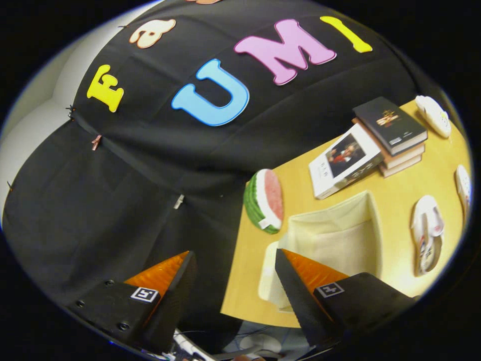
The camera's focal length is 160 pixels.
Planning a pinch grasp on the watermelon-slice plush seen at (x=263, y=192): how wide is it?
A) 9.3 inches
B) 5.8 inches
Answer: B) 5.8 inches
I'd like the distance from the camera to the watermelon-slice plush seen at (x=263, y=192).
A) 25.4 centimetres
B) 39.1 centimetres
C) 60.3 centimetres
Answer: C) 60.3 centimetres
